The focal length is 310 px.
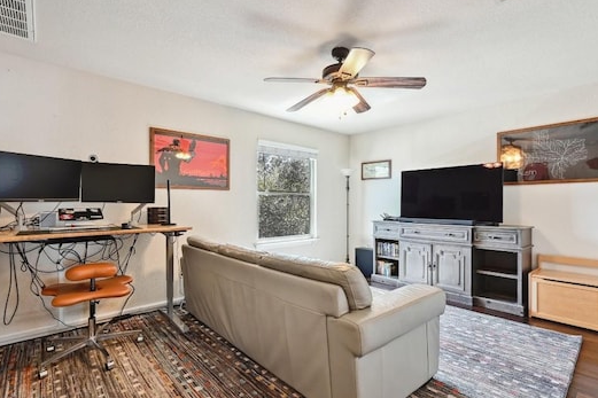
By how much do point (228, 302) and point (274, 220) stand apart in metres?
2.31

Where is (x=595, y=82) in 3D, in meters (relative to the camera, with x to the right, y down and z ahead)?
(3.12, -1.24, 3.43)

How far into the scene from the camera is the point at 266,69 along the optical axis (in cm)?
293

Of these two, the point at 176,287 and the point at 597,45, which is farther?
the point at 176,287

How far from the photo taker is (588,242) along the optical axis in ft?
11.4

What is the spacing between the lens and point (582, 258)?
3.48 metres

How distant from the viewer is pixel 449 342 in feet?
8.97

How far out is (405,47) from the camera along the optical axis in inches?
101

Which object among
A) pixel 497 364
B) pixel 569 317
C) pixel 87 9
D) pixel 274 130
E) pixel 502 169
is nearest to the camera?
pixel 87 9

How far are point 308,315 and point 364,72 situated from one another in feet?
7.84

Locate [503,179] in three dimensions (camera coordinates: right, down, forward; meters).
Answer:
(2.49, -0.24, 3.90)

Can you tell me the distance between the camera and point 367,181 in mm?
5502

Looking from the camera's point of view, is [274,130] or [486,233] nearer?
[486,233]

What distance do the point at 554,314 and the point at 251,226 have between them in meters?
3.49

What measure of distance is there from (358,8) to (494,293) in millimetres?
3731

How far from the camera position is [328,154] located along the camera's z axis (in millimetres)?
5402

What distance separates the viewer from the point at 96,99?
2981mm

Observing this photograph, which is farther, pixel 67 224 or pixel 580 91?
pixel 580 91

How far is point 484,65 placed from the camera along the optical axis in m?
2.95

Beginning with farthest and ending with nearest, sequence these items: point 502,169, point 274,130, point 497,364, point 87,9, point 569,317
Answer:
point 274,130 > point 502,169 > point 569,317 > point 497,364 > point 87,9

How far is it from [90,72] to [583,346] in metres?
5.14

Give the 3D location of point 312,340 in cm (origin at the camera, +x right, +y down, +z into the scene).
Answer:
(7, 81, 175)

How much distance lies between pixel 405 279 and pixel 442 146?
2010 mm
